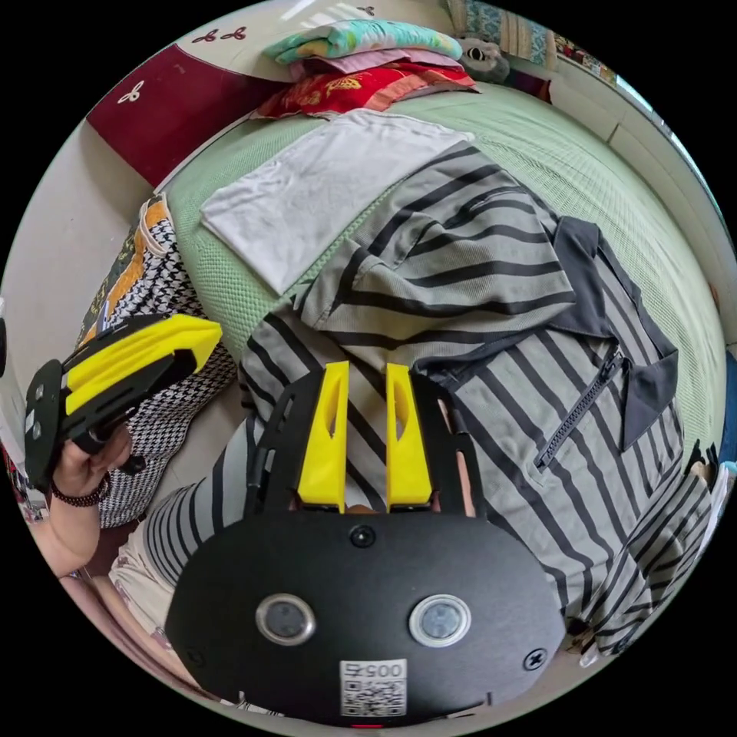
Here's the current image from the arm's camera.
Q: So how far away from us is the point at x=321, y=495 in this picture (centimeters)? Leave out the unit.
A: 5.9
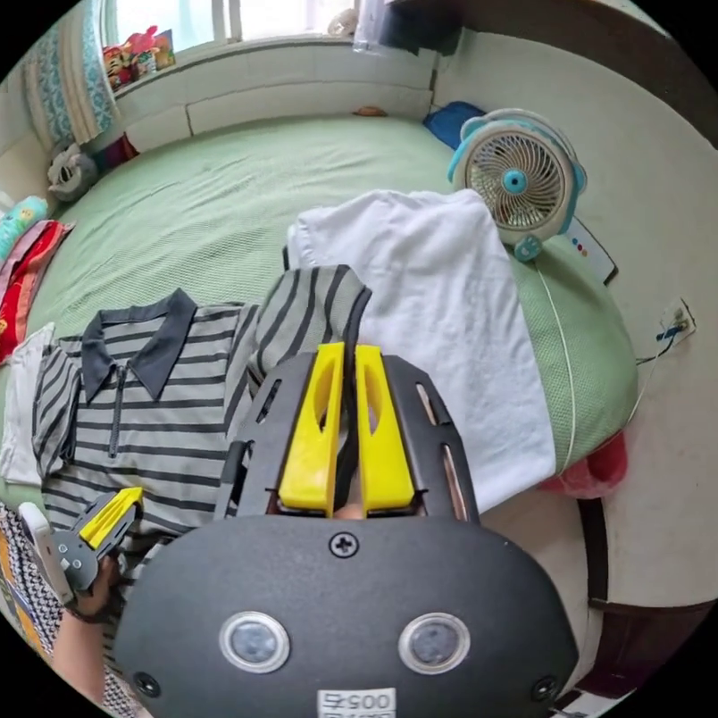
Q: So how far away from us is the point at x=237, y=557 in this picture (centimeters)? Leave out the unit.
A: 4.1
